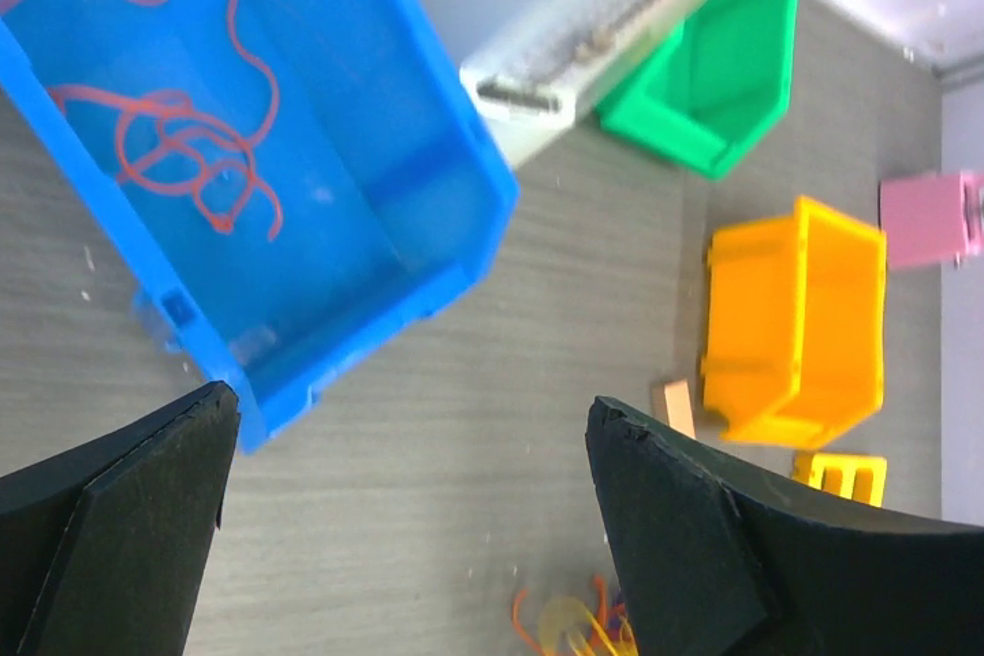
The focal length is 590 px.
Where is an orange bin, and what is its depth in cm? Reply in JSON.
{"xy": [794, 358], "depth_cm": 40.6}
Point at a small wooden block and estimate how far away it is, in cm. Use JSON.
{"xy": [670, 395], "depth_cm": 43.9}
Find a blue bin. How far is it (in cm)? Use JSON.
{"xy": [387, 176], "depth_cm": 30.9}
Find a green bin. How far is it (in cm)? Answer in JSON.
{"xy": [738, 89], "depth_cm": 44.0}
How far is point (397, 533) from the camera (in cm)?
34.4
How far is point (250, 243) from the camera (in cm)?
31.0
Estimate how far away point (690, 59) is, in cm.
48.1
